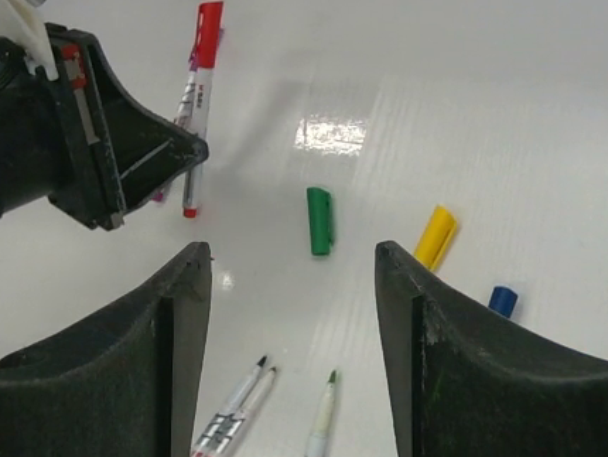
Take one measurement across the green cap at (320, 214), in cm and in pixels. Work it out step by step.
Real size ≈ 4.1 cm
Edges: (318, 188), (323, 254)
Apparent size = √((323 − 318)² + (254 − 188)²) = 66 px
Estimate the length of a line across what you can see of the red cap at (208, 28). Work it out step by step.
Real size ≈ 5.0 cm
Edges: (204, 66), (211, 2)
Apparent size = √((211 − 204)² + (66 − 2)²) = 64 px
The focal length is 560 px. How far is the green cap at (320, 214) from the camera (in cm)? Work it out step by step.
Distance from the camera = focal length × real size / apparent size = 560 × 4.1 / 66 = 34.8 cm
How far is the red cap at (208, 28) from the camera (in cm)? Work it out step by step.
Distance from the camera = focal length × real size / apparent size = 560 × 5.0 / 64 = 43.8 cm
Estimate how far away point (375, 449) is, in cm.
29.4
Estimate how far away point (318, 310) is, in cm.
32.8
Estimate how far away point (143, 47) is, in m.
0.453
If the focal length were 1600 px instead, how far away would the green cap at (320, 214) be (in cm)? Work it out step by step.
Distance from the camera = focal length × real size / apparent size = 1600 × 4.1 / 66 = 99.4 cm
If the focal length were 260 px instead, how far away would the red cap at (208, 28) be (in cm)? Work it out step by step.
Distance from the camera = focal length × real size / apparent size = 260 × 5.0 / 64 = 20.3 cm
